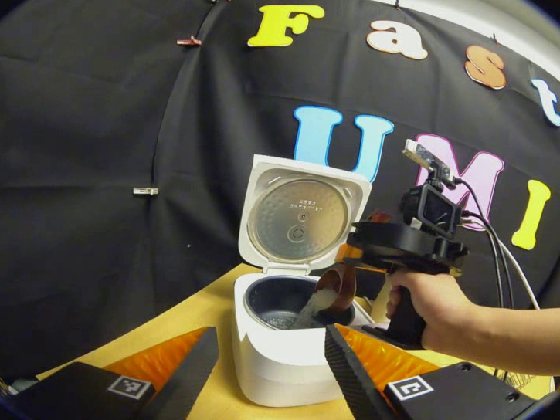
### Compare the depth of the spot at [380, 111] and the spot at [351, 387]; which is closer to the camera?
The spot at [351, 387]

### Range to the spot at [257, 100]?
82.2 centimeters

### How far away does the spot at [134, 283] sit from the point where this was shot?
84.0 centimeters

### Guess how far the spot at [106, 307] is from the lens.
70.1 centimeters

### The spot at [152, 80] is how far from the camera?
71.4 centimeters

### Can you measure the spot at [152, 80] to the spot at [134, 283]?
91.3 centimeters

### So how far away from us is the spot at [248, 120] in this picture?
83.6 centimeters

